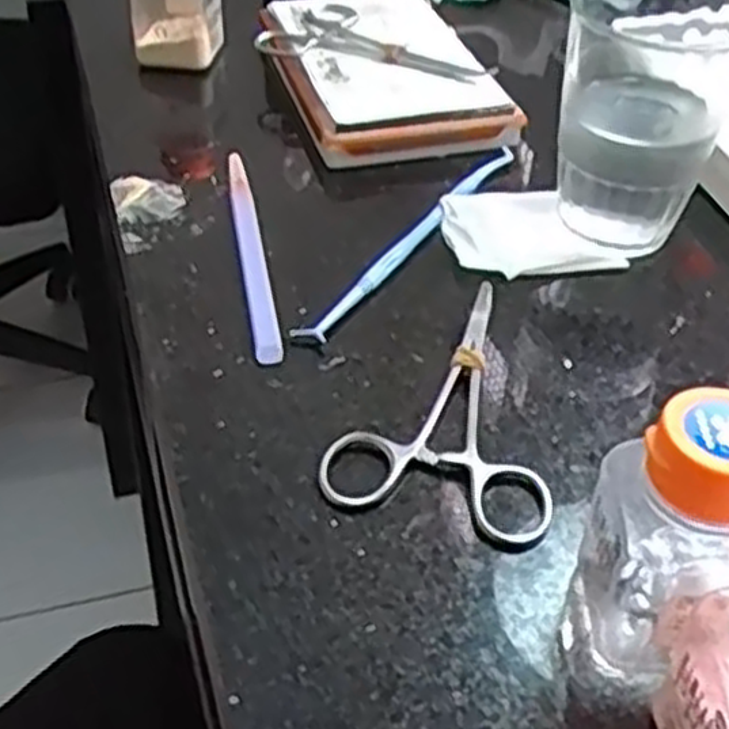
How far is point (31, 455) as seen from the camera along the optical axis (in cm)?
138.2

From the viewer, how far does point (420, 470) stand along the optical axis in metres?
0.315

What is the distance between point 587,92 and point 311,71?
14.5 cm

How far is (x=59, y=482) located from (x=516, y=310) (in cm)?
109.7

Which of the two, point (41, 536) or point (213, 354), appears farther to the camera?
point (41, 536)

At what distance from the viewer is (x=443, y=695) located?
25.8 centimetres

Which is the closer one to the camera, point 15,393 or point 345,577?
point 345,577

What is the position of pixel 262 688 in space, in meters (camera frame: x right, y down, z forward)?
(-0.026, 0.083, 0.259)

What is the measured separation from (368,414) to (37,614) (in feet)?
3.184

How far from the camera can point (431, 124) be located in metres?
0.458

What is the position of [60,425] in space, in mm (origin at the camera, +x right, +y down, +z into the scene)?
(-426, 86, 1388)

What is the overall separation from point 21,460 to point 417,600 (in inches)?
47.51

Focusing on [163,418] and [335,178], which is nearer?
[163,418]

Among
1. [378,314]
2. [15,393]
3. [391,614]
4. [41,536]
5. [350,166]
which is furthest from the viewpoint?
[15,393]

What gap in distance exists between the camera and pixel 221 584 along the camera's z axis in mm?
281

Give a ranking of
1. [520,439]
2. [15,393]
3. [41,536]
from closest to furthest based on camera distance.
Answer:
1. [520,439]
2. [41,536]
3. [15,393]

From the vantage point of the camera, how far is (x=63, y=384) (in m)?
1.430

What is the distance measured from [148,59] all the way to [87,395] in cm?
93.0

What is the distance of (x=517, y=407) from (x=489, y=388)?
0.012 meters

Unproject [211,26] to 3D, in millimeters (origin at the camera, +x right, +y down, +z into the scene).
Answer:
(-82, -181, 524)

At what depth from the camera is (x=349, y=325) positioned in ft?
1.220

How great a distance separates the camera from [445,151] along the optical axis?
460mm

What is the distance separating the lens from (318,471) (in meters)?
0.311
